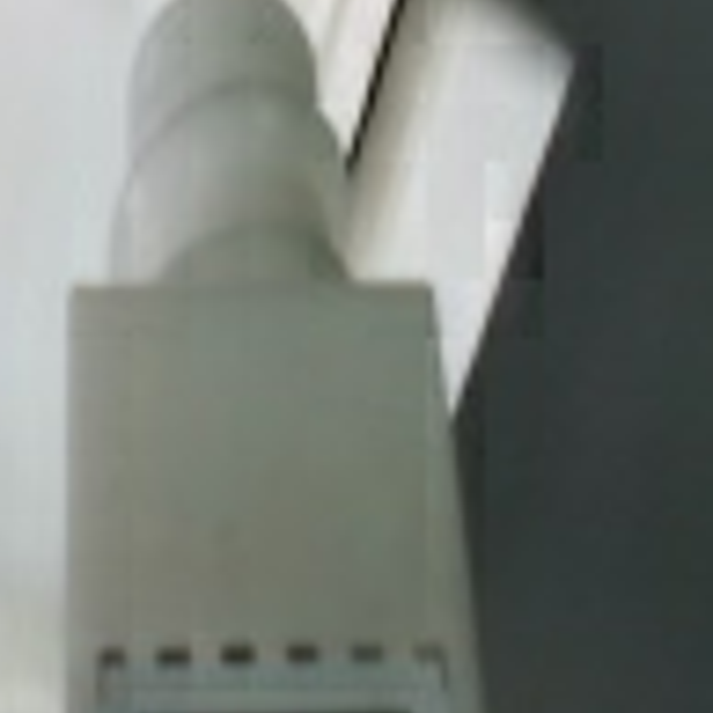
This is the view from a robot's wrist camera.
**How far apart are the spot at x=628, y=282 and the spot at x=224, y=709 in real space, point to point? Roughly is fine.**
19 cm.

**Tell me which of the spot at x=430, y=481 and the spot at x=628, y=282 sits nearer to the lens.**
The spot at x=430, y=481.

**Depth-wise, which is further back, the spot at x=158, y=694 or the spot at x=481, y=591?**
The spot at x=481, y=591.

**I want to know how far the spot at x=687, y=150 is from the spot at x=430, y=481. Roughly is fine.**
18 cm.

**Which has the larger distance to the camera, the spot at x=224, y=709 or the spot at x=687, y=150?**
The spot at x=687, y=150.

